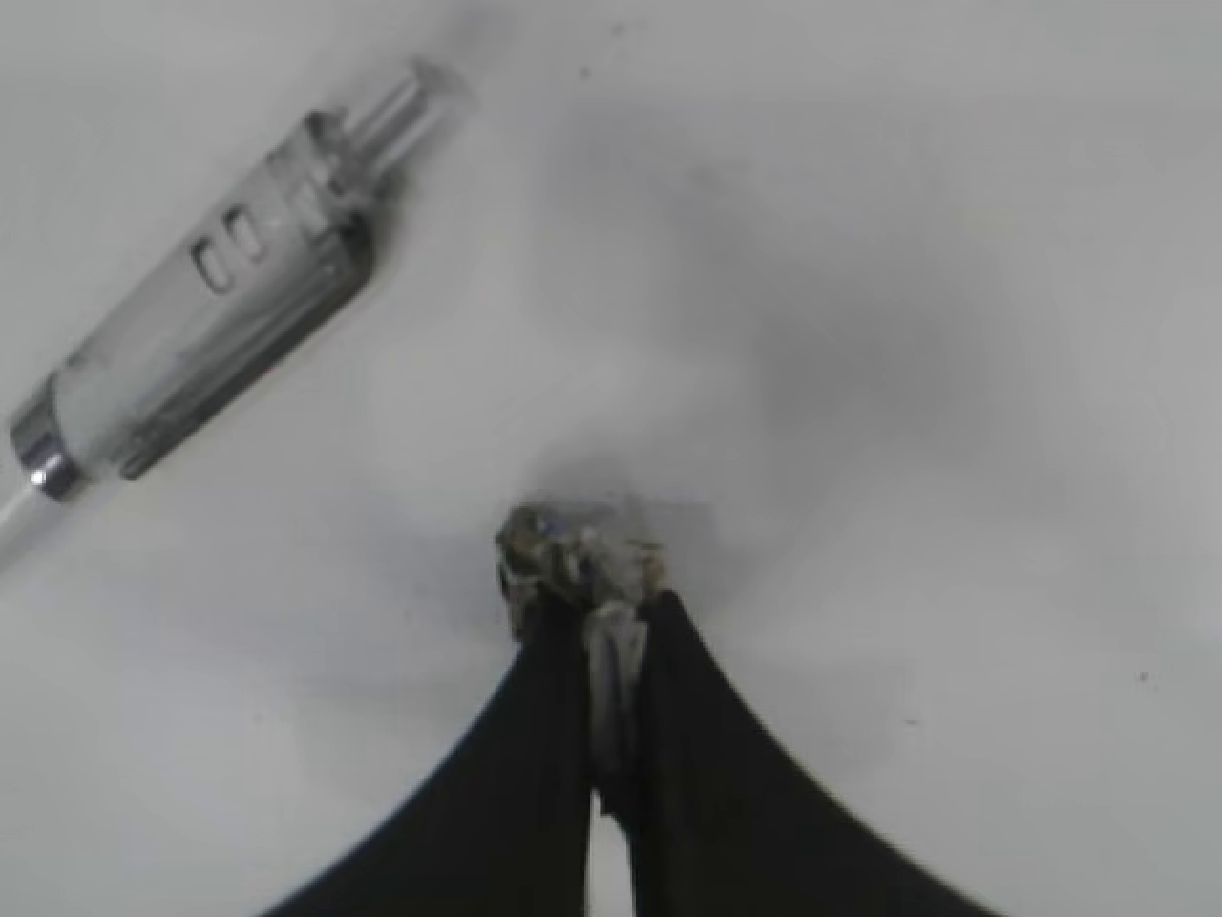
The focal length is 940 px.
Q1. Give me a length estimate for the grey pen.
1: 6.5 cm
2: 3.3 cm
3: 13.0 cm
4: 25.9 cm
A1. 1: 6.5 cm

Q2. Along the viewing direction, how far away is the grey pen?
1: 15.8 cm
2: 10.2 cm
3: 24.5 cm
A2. 2: 10.2 cm

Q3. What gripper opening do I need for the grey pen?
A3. 1.6 cm

